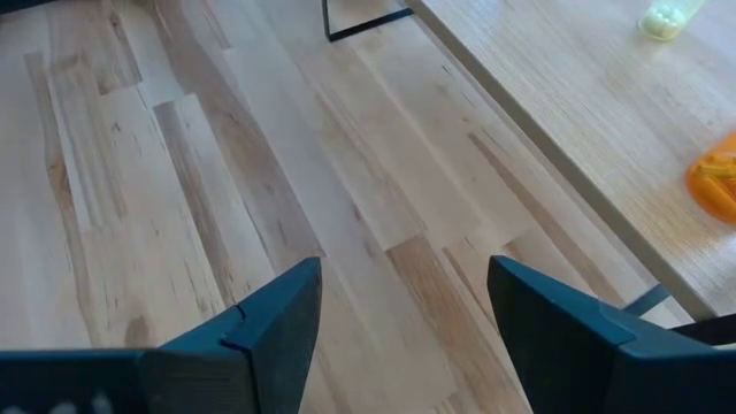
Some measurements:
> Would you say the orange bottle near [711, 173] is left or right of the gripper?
right
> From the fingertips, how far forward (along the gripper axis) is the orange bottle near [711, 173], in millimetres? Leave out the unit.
71
